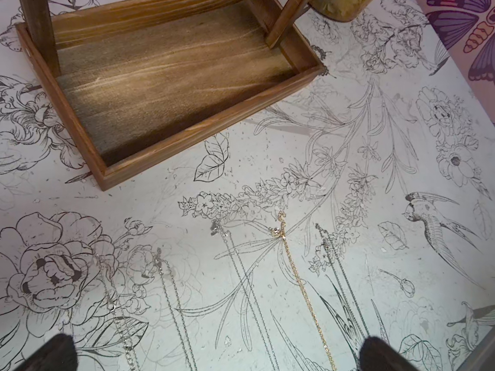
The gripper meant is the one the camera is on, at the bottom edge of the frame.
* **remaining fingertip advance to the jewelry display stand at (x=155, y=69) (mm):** 284
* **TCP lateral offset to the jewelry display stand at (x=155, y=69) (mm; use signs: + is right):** -70
